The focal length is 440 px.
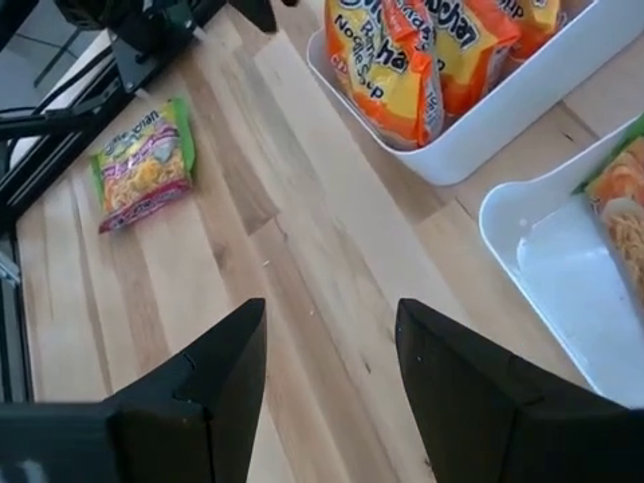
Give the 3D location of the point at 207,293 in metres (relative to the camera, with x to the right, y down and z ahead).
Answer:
(-0.113, 0.051, 0.418)

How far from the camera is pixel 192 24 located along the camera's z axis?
50.2 centimetres

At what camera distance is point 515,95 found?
0.892ft

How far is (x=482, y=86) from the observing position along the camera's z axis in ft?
0.872

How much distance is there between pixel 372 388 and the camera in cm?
31.9

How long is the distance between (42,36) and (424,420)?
3.431 m

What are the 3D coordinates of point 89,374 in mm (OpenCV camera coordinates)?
(-266, 152, 472)

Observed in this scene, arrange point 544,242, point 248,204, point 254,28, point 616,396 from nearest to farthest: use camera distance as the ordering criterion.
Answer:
point 616,396, point 544,242, point 248,204, point 254,28

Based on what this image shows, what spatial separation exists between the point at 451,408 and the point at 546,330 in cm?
23.2

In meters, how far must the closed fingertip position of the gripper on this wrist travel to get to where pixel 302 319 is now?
0.256

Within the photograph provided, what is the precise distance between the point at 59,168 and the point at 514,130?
23.44 inches

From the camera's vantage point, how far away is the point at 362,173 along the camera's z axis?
36.9 cm

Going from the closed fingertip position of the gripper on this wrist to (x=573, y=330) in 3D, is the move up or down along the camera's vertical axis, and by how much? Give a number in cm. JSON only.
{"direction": "down", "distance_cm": 3.4}

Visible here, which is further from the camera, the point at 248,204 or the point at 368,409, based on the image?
the point at 248,204

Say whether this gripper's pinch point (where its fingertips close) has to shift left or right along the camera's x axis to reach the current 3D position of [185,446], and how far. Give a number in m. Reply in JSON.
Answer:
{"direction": "left", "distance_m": 0.020}

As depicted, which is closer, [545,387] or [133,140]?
[545,387]

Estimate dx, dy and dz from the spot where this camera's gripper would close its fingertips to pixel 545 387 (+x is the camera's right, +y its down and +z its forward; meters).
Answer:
(0.030, 0.002, -0.045)

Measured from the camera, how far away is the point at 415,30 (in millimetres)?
240

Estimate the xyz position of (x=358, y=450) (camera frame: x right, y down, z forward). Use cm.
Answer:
(2.6, 15.1, 31.2)

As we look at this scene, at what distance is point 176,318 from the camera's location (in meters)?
0.430

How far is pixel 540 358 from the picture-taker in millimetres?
275

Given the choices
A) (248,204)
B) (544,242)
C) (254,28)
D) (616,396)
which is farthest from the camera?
(254,28)

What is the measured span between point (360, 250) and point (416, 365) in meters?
0.258

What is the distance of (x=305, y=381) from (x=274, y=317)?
0.061m

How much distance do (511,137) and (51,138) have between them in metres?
0.610

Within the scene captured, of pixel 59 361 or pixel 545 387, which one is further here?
pixel 59 361

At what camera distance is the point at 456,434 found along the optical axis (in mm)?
78
